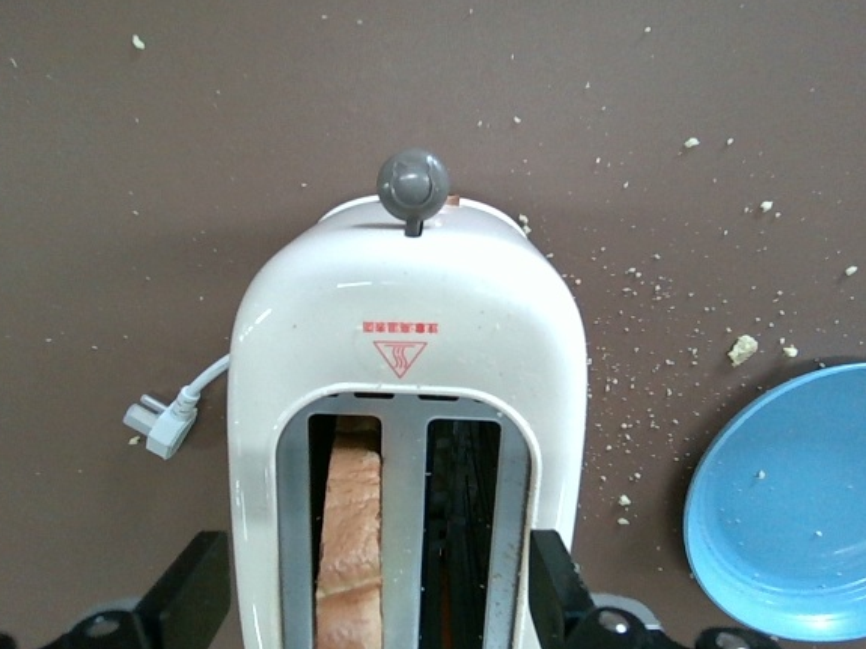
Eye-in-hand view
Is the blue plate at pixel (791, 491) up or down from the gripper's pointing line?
The gripper should go down.

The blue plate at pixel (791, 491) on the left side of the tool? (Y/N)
N

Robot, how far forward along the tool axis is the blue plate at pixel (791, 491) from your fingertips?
About 20.7 centimetres, forward only.

